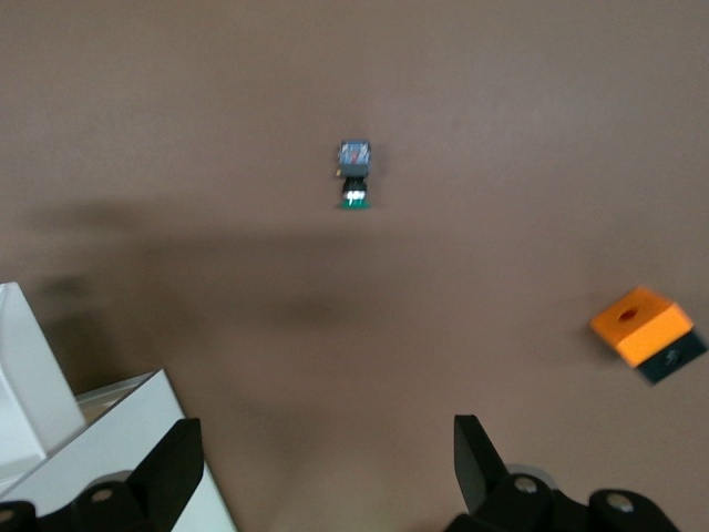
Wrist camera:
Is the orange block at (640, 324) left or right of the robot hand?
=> Right.
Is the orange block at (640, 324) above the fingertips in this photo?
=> Yes.
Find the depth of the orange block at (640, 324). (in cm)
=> 46 cm.
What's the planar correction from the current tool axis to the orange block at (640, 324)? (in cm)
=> Right: 32 cm, down: 4 cm.
